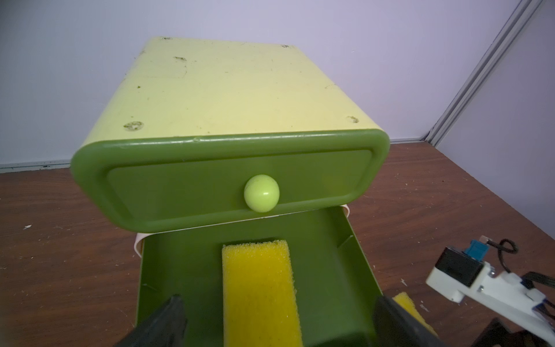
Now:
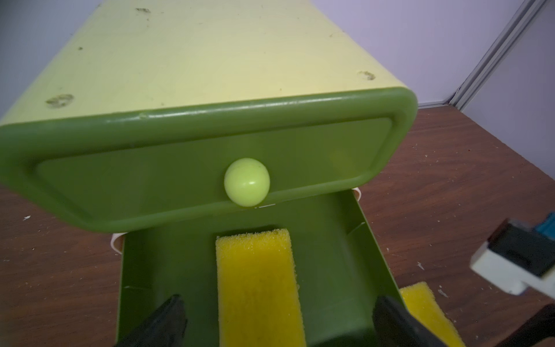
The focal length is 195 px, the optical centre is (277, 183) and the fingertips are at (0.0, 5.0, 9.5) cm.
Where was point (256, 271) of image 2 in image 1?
[257, 277]
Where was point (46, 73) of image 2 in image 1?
[116, 104]
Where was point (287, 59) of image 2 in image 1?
[292, 103]
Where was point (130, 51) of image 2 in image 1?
[174, 90]
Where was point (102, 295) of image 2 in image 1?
[100, 304]
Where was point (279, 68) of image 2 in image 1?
[287, 110]
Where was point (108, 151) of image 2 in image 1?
[163, 161]
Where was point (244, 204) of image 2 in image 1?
[259, 209]
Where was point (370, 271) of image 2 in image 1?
[358, 280]
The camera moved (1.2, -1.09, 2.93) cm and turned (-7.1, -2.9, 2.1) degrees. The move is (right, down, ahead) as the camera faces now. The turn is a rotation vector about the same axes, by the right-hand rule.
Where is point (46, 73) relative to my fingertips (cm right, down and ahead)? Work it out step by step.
In image 1: (116, 104)
Lens distortion: small
Corrected for the turn = (116, 104) rotated by (7.1, 2.9, -2.1) degrees = (120, 84)
Shift in x = 120 − 46 = 74 px
Pixels from centre = 120 − 277 = -157 px
Depth = (focal length × move right − pixels from centre × move ahead) / shift = (195 × 1.2 − (-157) × 2.93) / 74 = (234 − (-460.01)) / 74 = 694.01 / 74 = 9.4 cm
Right of the camera ≈ -11.1 cm
Down from the camera ≈ -5.0 cm
From the fingertips = (right, down, depth) − fingertips = (-11.1, -5.0, 9.4) − (0.0, 5.0, 9.5) = (-11.1, -10.0, -0.1) cm
Is that point where the fingertips would close? no
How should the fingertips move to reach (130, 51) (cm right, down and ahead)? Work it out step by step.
In image 1: (174, 90)
Lens distortion: small
Corrected for the turn = (174, 90) rotated by (7.1, 2.9, -2.1) degrees = (176, 65)
Shift in x = 176 − 130 = 46 px
Pixels from centre = 176 − 277 = -101 px
Depth = (focal length × move right − pixels from centre × move ahead) / shift = (195 × 1.2 − (-101) × 2.93) / 46 = (234 − (-295.93)) / 46 = 529.93 / 46 = 11.5 cm
Right of the camera ≈ -8.7 cm
Down from the camera ≈ -7.4 cm
From the fingertips = (right, down, depth) − fingertips = (-8.7, -7.4, 11.5) − (0.0, 5.0, 9.5) = (-8.7, -12.4, 2.0) cm
Is that point where the fingertips would close? no
